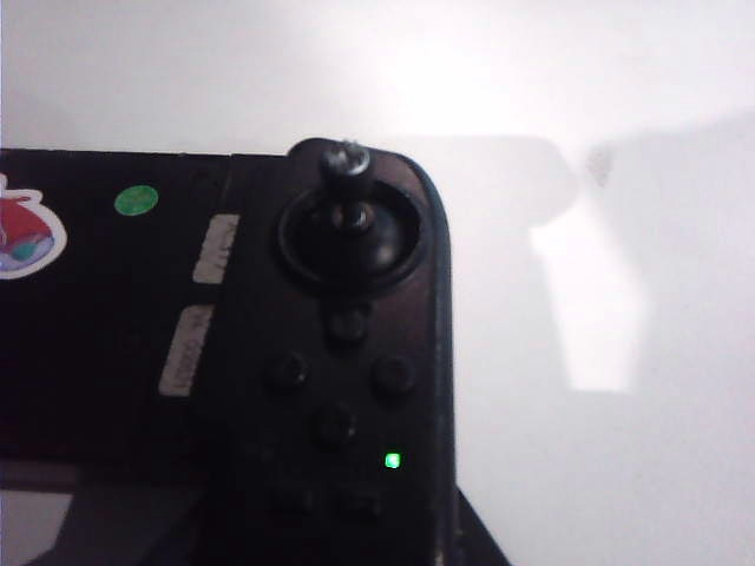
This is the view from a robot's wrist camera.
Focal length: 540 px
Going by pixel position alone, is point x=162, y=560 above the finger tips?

no

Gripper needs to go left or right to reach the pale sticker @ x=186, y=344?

left

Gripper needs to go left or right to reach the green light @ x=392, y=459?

right

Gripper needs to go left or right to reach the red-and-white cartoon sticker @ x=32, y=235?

left

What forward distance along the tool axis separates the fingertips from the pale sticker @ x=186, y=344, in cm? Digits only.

2.0

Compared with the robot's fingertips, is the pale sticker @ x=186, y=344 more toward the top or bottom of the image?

top

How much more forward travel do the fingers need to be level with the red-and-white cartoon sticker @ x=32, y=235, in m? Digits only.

0.046

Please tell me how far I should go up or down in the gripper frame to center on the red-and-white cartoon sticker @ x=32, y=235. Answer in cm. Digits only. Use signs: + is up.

2.7

